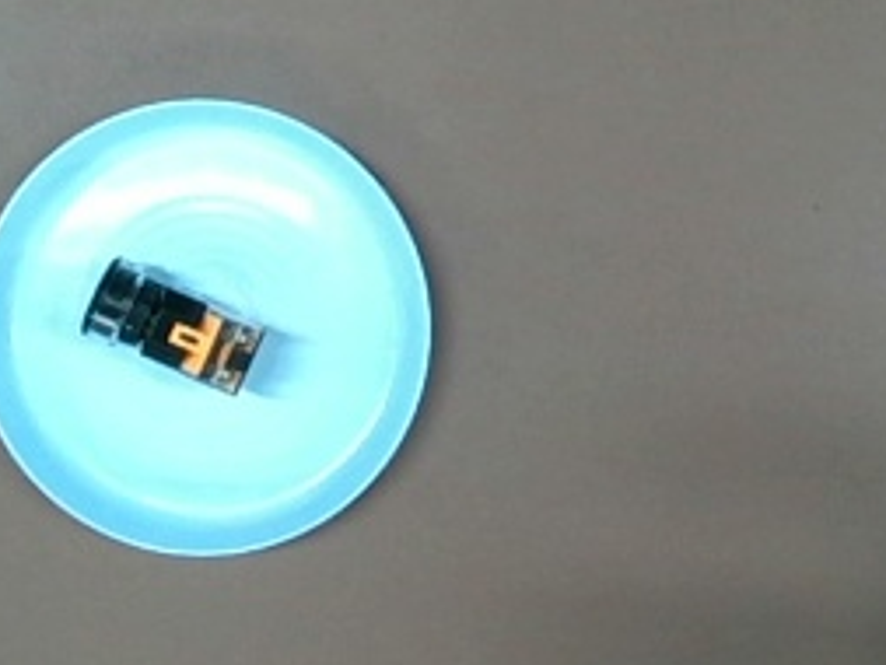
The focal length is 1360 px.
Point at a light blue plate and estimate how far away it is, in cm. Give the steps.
Position in the image: (225, 197)
Edge pixels: (201, 103), (201, 554)
Size in the image = 554 - 103 = 451 px
True size: about 18.5 cm
Depth = focal length * true size / size in the image = 1360 * 18.5 / 451 = 55.8 cm
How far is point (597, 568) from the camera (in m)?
0.58
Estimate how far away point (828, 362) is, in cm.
57.6
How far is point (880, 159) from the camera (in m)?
0.57
